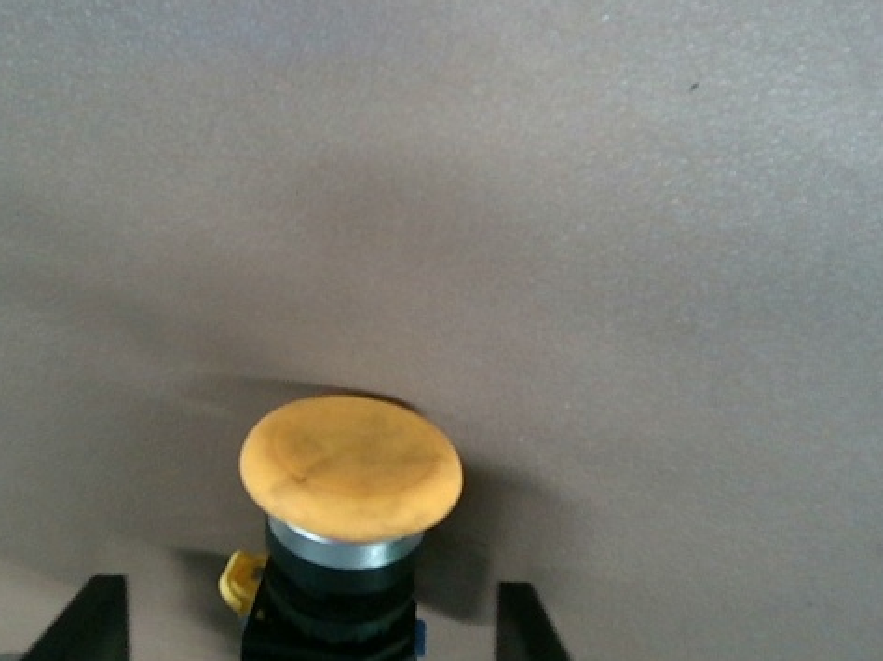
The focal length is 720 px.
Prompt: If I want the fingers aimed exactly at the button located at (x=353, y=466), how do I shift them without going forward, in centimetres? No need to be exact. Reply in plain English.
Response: That's 1 cm to the right and 5 cm up.

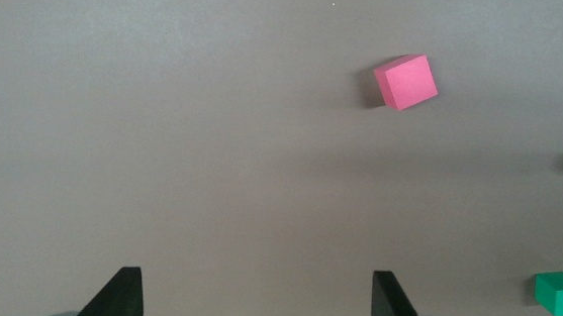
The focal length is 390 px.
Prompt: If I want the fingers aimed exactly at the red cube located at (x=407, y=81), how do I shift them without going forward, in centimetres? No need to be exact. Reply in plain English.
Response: That's 18 cm to the right and 12 cm up.

